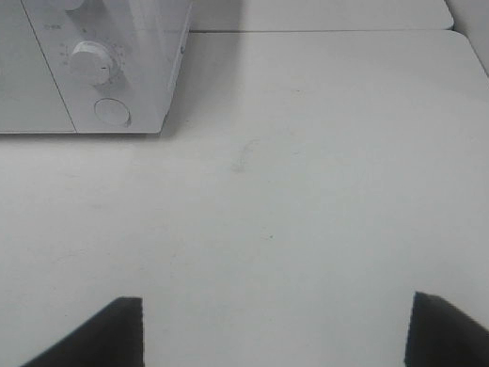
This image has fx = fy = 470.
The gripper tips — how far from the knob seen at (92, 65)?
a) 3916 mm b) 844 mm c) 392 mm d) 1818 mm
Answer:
c) 392 mm
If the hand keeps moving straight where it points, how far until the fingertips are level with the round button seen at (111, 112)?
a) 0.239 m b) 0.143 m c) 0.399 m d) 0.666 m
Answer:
c) 0.399 m
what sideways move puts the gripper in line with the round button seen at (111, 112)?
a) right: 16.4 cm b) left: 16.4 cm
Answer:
b) left: 16.4 cm
